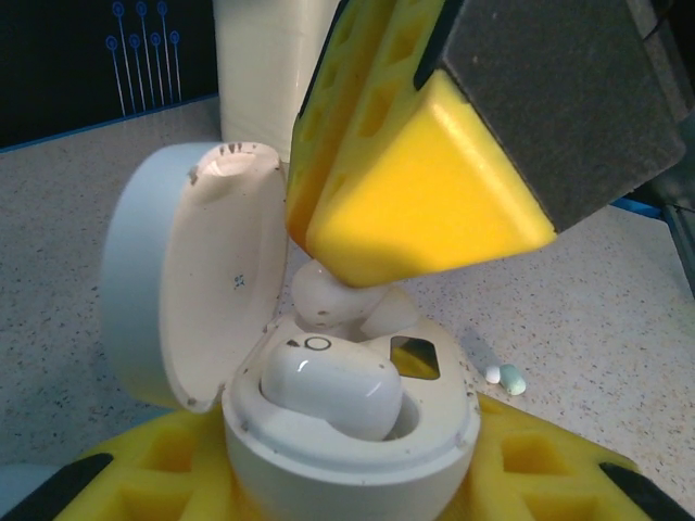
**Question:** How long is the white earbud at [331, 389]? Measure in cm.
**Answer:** 2.0 cm.

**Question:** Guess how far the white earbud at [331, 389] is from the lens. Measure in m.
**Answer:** 0.056 m.

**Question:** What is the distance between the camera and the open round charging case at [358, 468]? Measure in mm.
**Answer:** 49 mm.

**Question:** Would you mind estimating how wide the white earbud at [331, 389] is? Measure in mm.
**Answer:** 11 mm.

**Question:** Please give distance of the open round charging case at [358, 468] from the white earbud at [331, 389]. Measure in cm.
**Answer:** 1.0 cm.

